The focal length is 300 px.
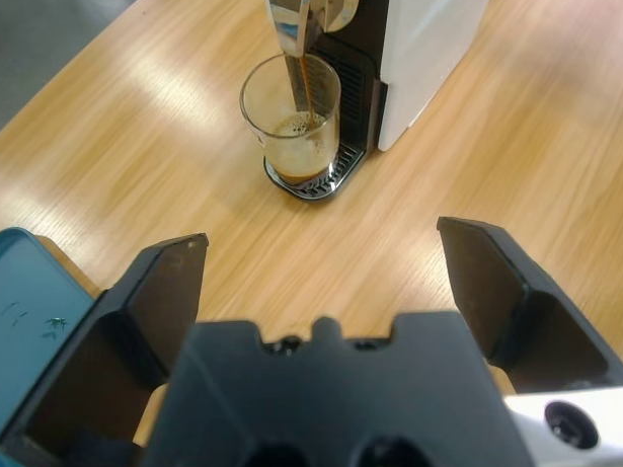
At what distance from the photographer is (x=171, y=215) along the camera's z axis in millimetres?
321

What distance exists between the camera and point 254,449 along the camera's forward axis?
3.9cm

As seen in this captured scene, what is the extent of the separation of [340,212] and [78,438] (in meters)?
0.267

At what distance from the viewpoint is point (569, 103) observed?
1.054 feet

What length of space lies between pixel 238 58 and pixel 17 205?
30.5cm

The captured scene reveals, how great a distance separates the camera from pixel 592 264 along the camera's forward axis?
26.5cm

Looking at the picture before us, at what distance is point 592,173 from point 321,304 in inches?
11.69

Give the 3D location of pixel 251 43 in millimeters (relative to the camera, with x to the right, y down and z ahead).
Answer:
(-73, -232, 387)

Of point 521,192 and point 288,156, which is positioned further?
point 521,192

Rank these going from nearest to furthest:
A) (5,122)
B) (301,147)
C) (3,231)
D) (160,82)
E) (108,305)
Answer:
(108,305), (301,147), (3,231), (160,82), (5,122)

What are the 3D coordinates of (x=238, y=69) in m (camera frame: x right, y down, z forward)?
(-0.087, -0.195, 0.376)

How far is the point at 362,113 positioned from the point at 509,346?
21.9cm

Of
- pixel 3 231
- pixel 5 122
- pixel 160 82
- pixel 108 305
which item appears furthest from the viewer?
pixel 5 122

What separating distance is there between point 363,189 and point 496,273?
0.234 meters

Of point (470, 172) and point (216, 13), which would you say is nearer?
point (470, 172)

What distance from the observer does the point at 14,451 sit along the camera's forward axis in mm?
47

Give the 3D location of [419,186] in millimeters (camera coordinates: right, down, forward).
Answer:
(109, -47, 306)

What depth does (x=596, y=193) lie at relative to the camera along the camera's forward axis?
0.287 m

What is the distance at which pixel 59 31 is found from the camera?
5.230 feet

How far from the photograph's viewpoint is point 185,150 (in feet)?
1.131

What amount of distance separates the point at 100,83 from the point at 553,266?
54.2 cm

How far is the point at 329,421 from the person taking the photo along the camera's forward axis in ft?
0.134

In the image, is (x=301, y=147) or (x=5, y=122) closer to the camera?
(x=301, y=147)
